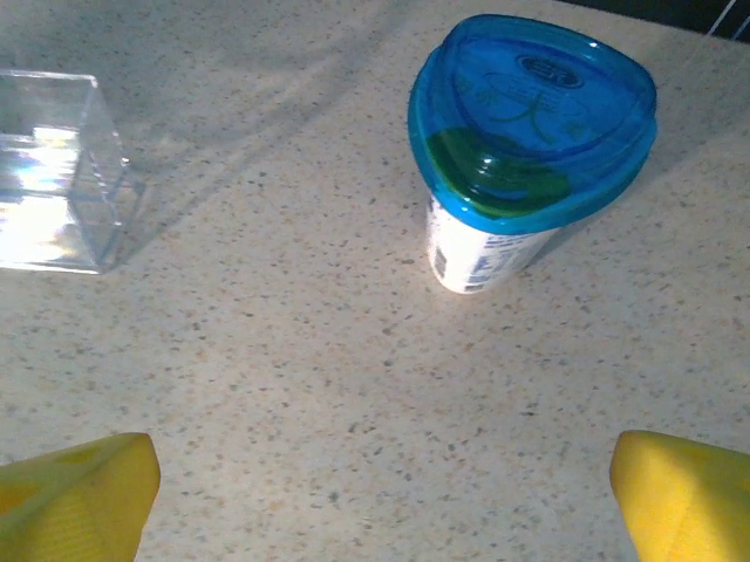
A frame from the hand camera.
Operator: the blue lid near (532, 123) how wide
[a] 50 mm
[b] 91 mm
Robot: [b]
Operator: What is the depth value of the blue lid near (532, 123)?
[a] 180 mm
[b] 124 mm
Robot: [a]
